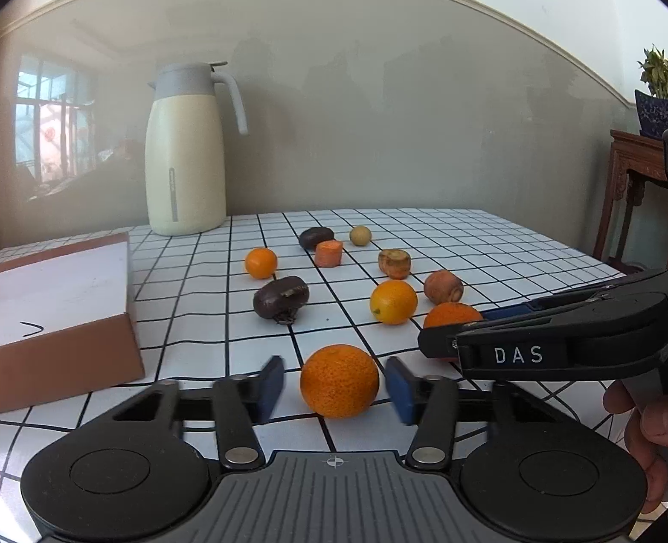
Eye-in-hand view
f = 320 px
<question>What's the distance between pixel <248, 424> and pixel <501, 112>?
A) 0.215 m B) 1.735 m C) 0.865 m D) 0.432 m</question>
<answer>C</answer>
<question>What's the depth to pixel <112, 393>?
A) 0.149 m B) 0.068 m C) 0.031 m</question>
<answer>A</answer>
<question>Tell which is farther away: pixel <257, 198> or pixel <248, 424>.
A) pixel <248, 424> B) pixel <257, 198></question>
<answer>B</answer>
